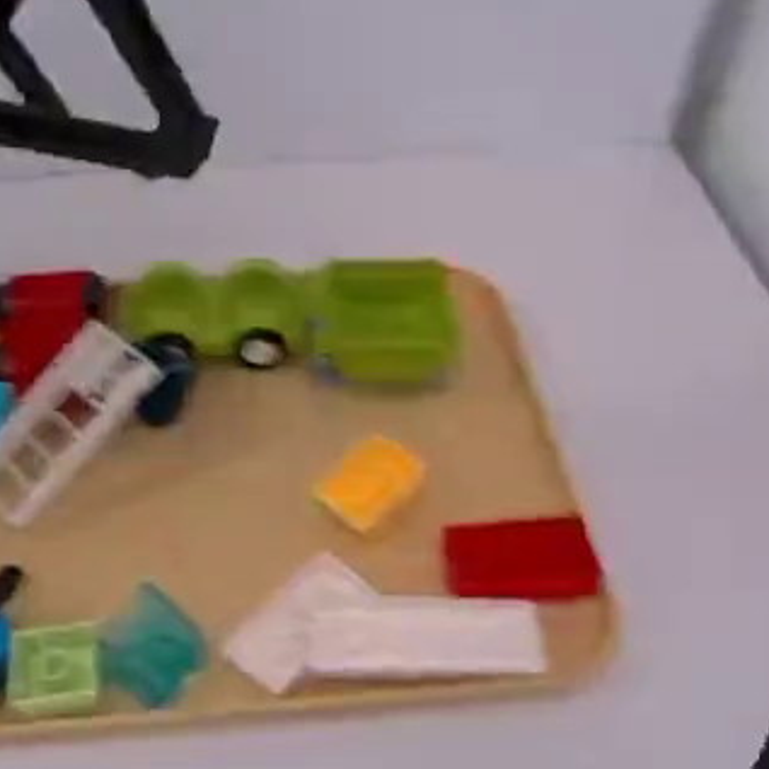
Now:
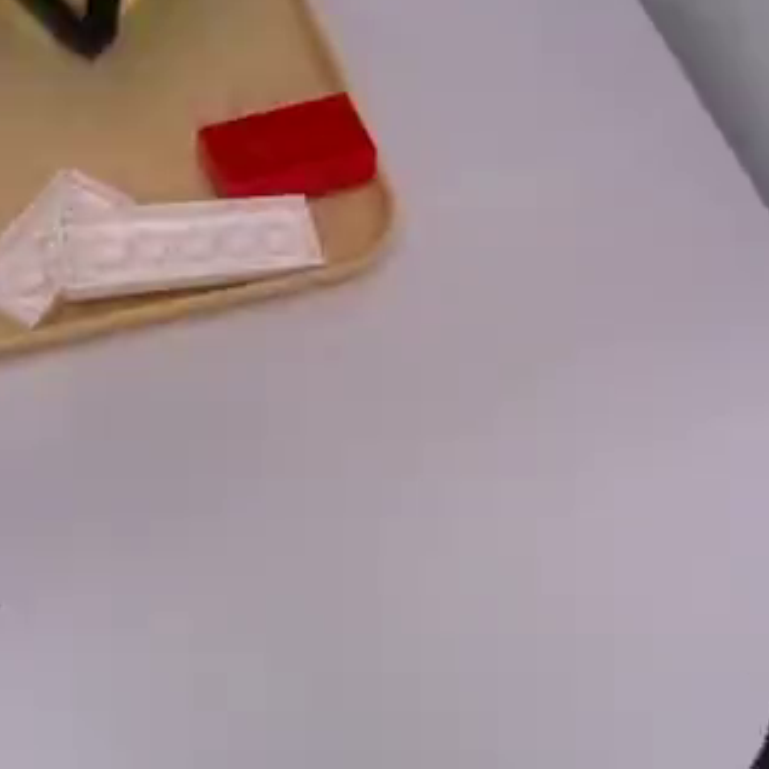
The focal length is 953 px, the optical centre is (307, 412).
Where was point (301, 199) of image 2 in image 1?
[529, 607]
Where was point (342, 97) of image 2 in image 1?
[574, 518]
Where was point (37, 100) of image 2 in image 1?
[304, 487]
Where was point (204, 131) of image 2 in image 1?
[446, 532]
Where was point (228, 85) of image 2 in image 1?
[470, 491]
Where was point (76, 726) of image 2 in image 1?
out of view
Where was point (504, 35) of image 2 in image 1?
[728, 466]
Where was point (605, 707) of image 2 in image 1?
out of view
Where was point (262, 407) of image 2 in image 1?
out of view
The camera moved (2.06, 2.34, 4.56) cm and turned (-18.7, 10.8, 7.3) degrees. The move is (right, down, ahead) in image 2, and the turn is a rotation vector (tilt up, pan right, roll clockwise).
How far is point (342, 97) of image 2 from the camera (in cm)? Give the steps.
Same point in image 1: (574, 518)
Lens distortion: small
Without the rotation = (574, 518) rotated by (18.7, -10.8, -7.3) degrees = (382, 182)
Disparity in y = 182 − 97 = 85 px
Pixels from centre = 182 − 412 = -230 px
Depth = (focal length × move down − pixels from centre × move ahead) / disparity = (953 × 2.34 − (-230) × 4.56) / 85 = (2230.02 − (-1048.8)) / 85 = 3278.82 / 85 = 38.6 cm
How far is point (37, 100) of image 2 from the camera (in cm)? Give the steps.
Same point in image 1: (304, 487)
Lens distortion: small
Without the rotation = (304, 487) rotated by (18.7, -10.8, -7.3) degrees = (108, 181)
Disparity in y = 181 − 100 = 81 px
Pixels from centre = 181 − 412 = -231 px
Depth = (focal length × move down − pixels from centre × move ahead) / disparity = (953 × 2.34 − (-231) × 4.56) / 81 = (2230.02 − (-1053.36)) / 81 = 3283.38 / 81 = 40.5 cm
